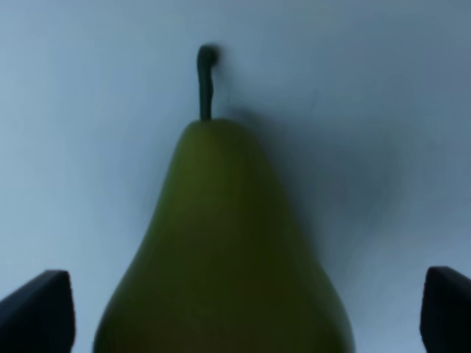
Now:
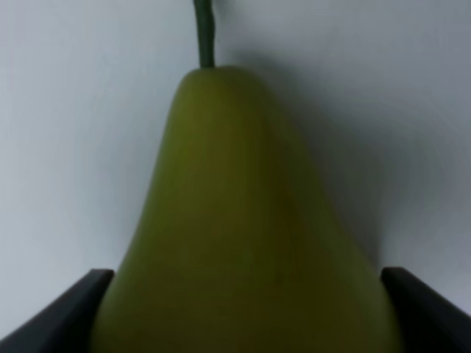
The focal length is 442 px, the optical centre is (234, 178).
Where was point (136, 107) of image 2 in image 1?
[158, 151]
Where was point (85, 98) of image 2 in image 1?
[117, 143]
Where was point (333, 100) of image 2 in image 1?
[319, 146]
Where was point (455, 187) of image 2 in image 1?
[423, 219]
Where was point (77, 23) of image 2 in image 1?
[114, 84]
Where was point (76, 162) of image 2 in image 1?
[106, 195]
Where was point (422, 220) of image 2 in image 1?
[396, 246]
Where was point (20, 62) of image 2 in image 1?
[66, 115]
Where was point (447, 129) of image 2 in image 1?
[413, 170]
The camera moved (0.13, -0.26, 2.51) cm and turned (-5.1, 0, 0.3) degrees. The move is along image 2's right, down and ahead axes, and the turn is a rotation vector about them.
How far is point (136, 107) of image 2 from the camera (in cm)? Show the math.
Same point in image 1: (158, 151)
Lens distortion: small
Without the rotation = (158, 151) rotated by (5.1, 0, -0.3) degrees = (157, 112)
Parallax in x = 157 - 136 = 21 px
Pixels from centre = 157 - 234 = -77 px
Depth = (focal length * move right - pixels from centre * move ahead) / parallax = (442 * 0.13 - (-77) * 2.51) / 21 = (57.46 - (-193.27)) / 21 = 250.73 / 21 = 11.9 cm
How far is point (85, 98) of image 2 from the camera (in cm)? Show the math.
Same point in image 1: (117, 143)
Lens distortion: small
Without the rotation = (117, 143) rotated by (5.1, 0, -0.3) degrees = (115, 104)
Parallax in x = 115 - 85 = 30 px
Pixels from centre = 115 - 234 = -119 px
Depth = (focal length * move right - pixels from centre * move ahead) / parallax = (442 * 0.13 - (-119) * 2.51) / 30 = (57.46 - (-298.69)) / 30 = 356.15 / 30 = 11.9 cm
